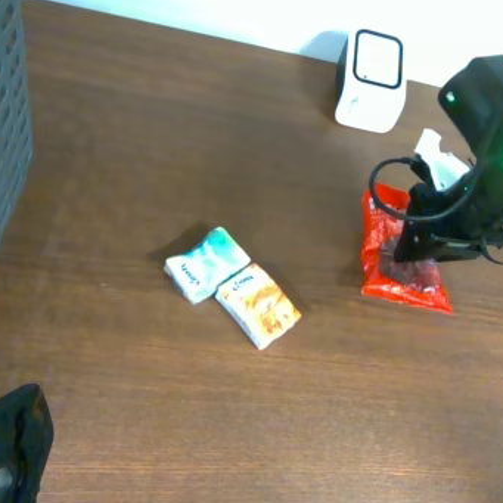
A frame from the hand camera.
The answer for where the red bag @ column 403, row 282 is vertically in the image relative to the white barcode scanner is down.
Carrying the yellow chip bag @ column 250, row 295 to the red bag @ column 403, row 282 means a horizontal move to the right in the frame.
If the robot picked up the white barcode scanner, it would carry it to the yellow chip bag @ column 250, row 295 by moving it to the left in the frame.
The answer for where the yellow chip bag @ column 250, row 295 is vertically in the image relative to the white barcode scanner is down.
